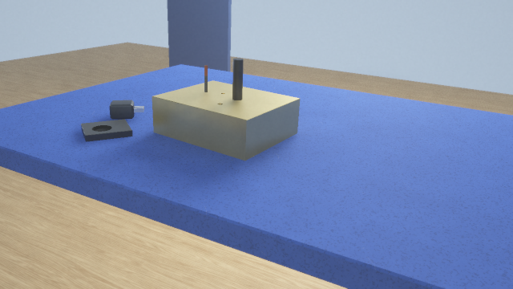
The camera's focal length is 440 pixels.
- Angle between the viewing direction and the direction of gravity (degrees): 69
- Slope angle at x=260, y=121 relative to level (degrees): 90
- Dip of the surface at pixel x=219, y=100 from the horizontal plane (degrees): 0
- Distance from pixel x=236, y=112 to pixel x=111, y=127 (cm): 18
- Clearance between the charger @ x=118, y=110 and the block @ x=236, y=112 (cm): 6
